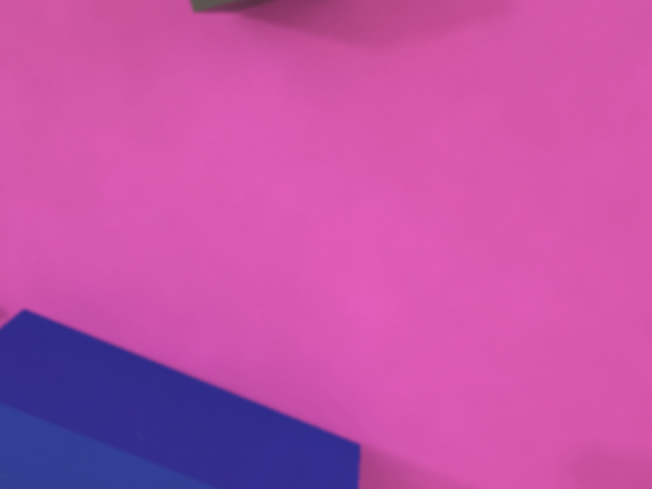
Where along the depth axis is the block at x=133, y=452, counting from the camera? 13.9cm
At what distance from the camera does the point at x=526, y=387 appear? 16.4cm
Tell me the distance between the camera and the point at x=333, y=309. 16.1cm
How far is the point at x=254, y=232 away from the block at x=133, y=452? 6.3cm
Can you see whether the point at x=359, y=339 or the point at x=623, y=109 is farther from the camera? the point at x=359, y=339
